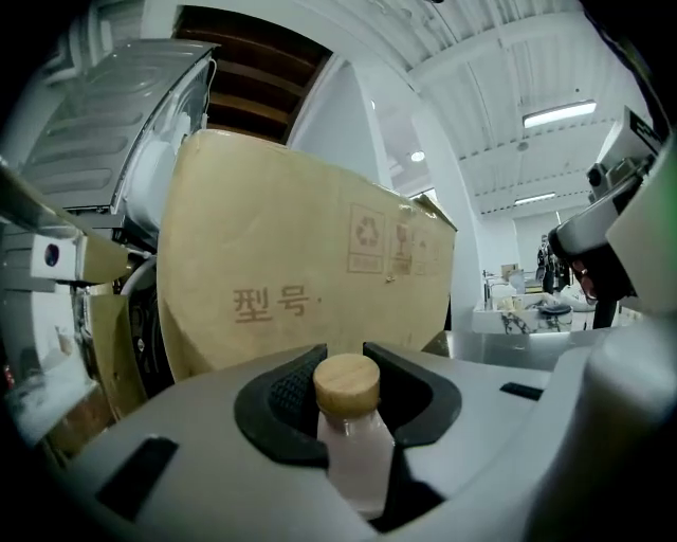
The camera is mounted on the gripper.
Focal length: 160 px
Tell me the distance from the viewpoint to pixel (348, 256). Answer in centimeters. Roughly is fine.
about 15 cm
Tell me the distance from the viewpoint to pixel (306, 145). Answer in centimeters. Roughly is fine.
about 120 cm
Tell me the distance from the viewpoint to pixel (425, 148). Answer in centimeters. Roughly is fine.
about 120 cm
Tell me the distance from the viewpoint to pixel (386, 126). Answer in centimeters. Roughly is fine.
about 214 cm
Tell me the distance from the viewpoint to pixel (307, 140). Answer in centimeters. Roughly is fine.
about 119 cm
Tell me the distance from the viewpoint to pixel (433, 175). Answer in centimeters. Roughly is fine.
about 118 cm
